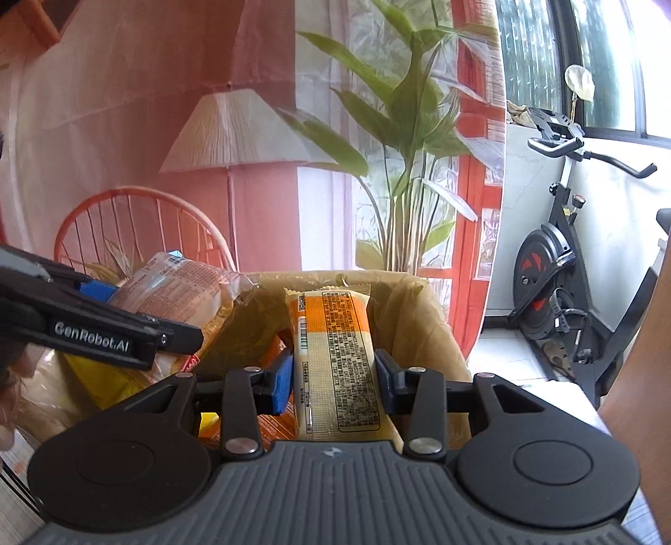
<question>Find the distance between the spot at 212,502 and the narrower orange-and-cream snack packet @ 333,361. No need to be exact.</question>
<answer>9 centimeters</answer>
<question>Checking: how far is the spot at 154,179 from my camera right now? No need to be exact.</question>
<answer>42 centimeters</answer>
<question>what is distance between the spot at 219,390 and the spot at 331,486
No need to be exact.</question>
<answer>5 centimeters</answer>
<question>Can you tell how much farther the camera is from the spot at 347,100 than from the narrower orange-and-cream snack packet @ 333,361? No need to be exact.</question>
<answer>30 centimeters</answer>
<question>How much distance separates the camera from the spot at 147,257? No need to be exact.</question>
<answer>47 centimeters</answer>
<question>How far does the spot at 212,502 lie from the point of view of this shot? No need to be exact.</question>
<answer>4 centimeters</answer>
